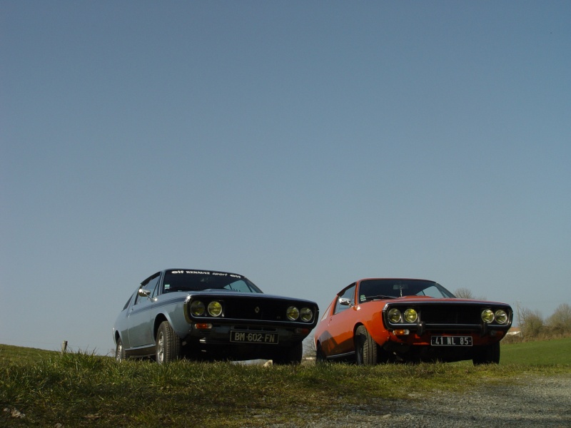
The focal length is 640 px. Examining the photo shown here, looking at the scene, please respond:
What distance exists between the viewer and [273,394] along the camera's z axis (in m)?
5.45

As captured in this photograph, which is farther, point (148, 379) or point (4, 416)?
point (148, 379)

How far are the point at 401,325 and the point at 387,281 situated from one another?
1.84 m

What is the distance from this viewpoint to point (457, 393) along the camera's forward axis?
6.11 m

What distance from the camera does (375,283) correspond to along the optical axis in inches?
404

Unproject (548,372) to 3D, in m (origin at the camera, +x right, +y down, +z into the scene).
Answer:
(3.35, 2.02, 8.15)

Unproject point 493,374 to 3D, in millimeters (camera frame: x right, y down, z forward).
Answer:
(2491, 1927, 7656)

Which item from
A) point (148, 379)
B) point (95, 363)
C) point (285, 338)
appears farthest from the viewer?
point (285, 338)

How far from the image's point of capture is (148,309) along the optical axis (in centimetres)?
928

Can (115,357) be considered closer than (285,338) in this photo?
No

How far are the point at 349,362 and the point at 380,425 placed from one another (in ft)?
19.2

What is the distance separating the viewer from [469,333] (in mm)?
8734

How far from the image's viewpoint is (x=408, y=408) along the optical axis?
5137 mm

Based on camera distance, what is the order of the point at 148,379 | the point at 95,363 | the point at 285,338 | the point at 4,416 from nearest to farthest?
the point at 4,416 < the point at 148,379 < the point at 95,363 < the point at 285,338

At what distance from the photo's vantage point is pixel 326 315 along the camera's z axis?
11.5m

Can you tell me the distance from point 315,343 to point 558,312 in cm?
5840

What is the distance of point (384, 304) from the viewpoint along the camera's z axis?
8.69 metres

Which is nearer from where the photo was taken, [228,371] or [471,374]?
[228,371]

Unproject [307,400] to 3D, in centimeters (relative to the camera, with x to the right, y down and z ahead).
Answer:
(18, 154, 529)

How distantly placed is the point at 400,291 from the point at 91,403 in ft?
20.9

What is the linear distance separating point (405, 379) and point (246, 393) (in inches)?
85.0

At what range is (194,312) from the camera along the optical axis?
7.84m

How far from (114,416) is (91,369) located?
229 cm
